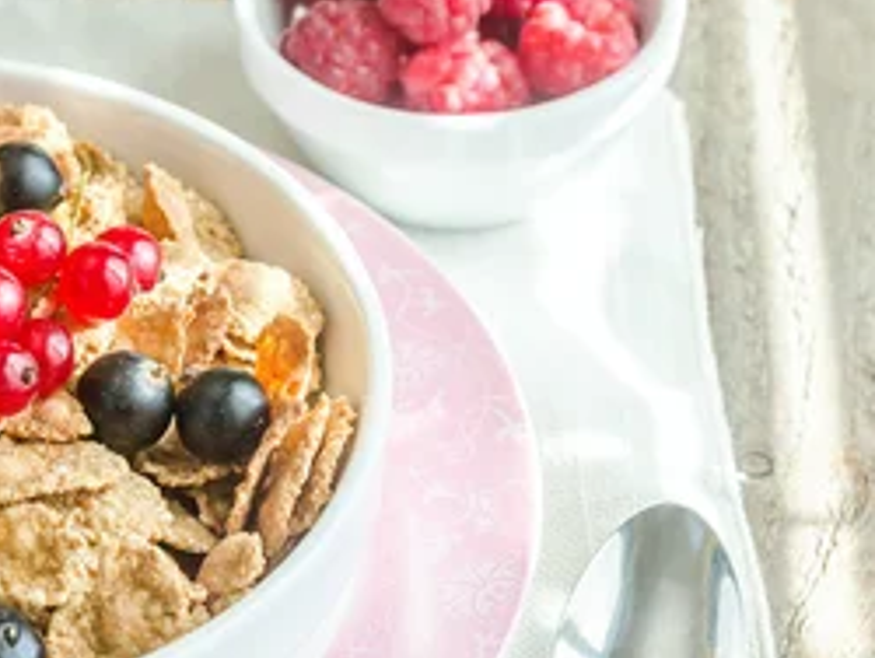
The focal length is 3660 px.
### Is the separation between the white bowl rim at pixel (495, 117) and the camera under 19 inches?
no

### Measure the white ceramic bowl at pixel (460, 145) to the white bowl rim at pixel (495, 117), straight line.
They're about 0.3 inches apart.

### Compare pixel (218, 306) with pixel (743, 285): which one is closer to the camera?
Pixel (218, 306) is nearer.

